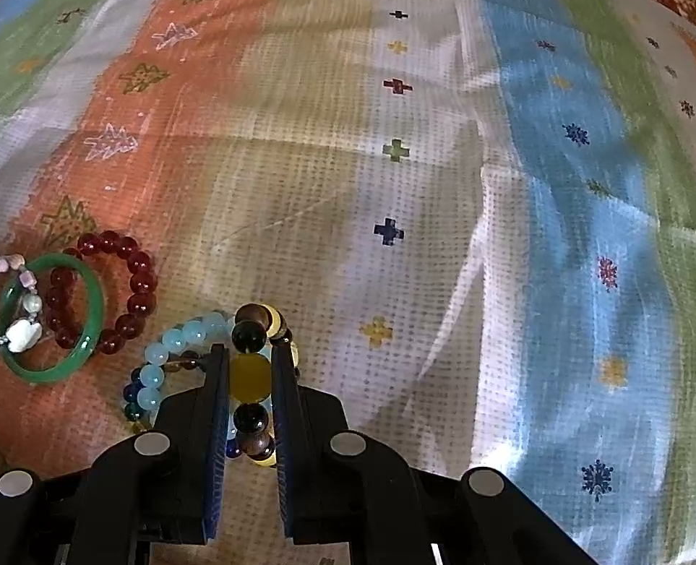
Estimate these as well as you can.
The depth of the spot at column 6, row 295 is 19.9 cm.
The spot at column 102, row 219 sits 23.5 cm from the camera.
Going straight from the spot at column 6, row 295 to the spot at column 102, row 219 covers 7.6 cm.
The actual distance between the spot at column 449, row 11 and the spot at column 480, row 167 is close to 19.9 cm.
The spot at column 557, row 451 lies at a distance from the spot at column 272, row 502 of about 14.3 cm.
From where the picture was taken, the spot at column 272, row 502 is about 18.0 cm away.
